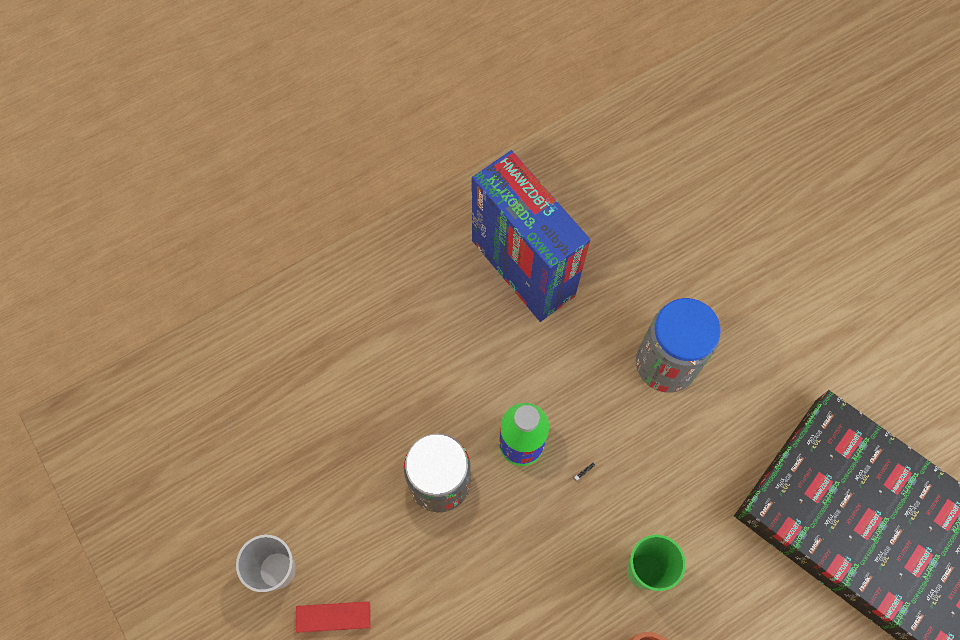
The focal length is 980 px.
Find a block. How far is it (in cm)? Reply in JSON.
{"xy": [333, 617], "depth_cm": 123.0}
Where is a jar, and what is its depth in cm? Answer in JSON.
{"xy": [438, 472], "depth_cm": 119.0}
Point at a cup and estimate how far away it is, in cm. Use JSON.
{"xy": [265, 564], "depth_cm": 126.3}
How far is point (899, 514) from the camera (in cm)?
123.9
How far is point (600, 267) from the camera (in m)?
1.411
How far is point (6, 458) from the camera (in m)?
2.198
